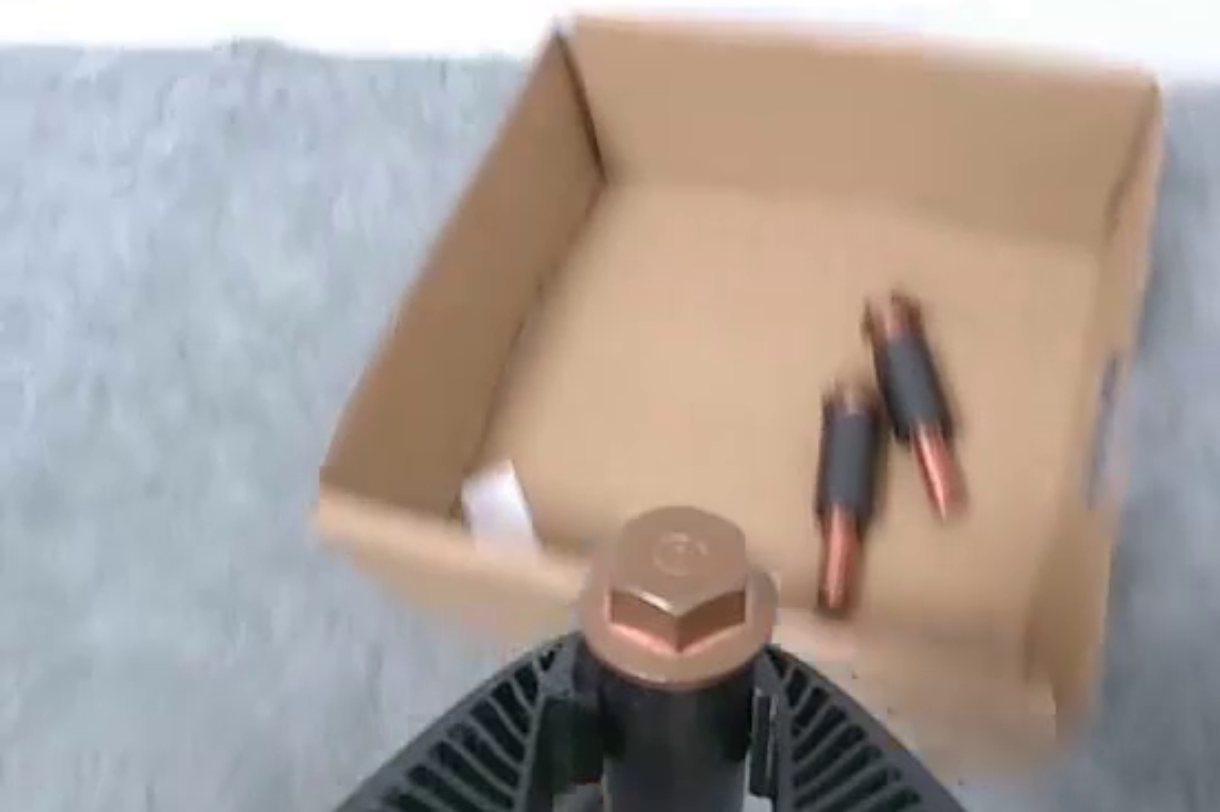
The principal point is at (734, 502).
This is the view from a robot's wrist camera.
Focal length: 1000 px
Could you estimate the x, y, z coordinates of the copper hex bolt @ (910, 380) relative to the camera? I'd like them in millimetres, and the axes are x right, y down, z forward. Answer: 55, -37, 306
